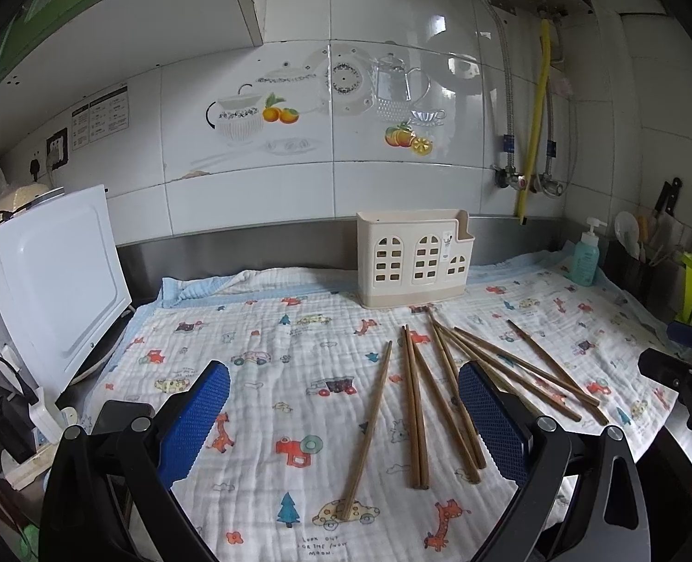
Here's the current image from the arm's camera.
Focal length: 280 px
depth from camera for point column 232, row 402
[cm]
about 27.4 cm

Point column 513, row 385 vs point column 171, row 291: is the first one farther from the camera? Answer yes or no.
no

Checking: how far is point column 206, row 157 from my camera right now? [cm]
about 44.6 cm

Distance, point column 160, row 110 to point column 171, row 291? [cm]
about 35.9 cm

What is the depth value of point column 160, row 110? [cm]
about 38.2 cm

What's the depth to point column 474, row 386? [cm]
about 9.3 cm

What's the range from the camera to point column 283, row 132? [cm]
about 45.6 cm

